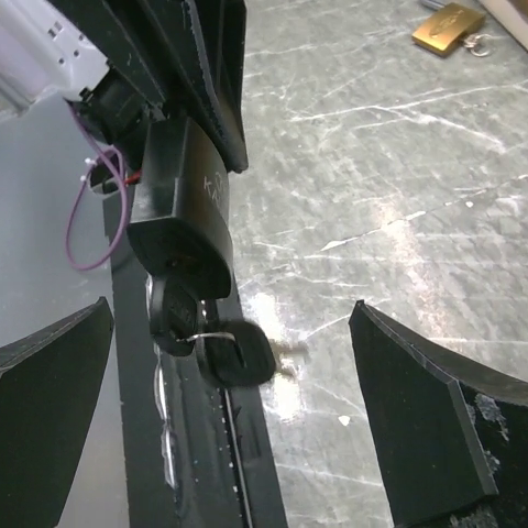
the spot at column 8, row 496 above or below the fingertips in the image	below
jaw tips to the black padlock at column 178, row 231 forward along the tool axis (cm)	1.0
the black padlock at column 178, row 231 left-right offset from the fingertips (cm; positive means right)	-1.5
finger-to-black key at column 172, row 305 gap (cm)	2.3
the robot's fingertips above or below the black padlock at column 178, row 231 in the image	below
